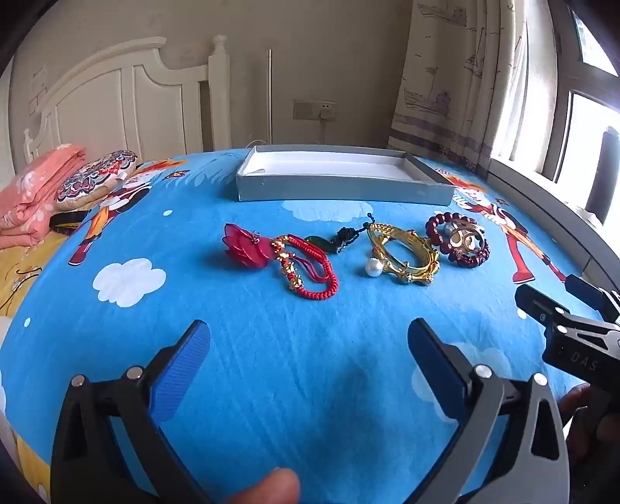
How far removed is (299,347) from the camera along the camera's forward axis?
13.3cm

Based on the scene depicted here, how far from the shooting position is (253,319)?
0.146 m

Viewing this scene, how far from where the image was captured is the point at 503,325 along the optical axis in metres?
0.138

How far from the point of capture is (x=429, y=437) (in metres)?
0.086

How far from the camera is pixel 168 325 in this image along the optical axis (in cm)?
13.6

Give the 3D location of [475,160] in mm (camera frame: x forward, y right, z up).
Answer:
(472, 428, 244)

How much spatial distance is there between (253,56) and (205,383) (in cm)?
103.9

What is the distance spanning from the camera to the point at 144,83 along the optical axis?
2.040ft

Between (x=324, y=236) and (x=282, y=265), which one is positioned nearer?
(x=282, y=265)

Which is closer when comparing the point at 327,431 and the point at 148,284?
the point at 327,431

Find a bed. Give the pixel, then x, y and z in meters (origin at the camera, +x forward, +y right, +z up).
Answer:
(271, 349), at (0.130, -0.022, -0.055)

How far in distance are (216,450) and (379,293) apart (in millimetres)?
145

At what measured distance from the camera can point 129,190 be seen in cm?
30.7

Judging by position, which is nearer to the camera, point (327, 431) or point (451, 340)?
point (327, 431)

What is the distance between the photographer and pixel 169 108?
2.362ft

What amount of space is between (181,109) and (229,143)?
27.1 centimetres

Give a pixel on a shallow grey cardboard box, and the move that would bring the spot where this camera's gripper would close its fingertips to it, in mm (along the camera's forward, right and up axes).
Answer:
(341,186), offset (138, 38, 115)

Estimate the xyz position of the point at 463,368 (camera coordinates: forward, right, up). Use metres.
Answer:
(0.066, 0.056, -0.041)

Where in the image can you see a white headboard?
(116, 101)

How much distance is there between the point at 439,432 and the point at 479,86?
72.3cm
